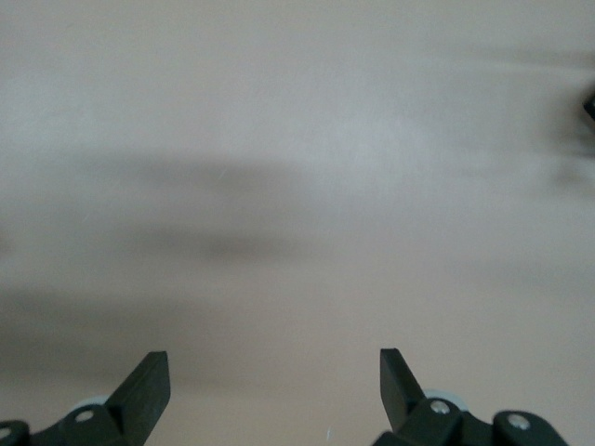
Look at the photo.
> Camera distance of the point at (117, 54)? Report lengths in inches. Leave out the unit.
16.3
> Camera distance of the point at (125, 132)? Report lengths in inches. Leave out the unit.
17.0
> Camera distance of the point at (536, 60)? Report lengths in inches. Leave out the unit.
16.5
> Camera distance of the point at (507, 64)? Report lengths in inches. Leave out the unit.
16.6
> Camera distance of the point at (359, 255)? Report lengths in inches. Leave out the unit.
18.3
> Camera distance of the point at (192, 336)? Report lengths in inches. Leave out the unit.
19.0
> i need the depth for the point at (18, 107)
Report lengths in inches. Leave out the unit.
16.7
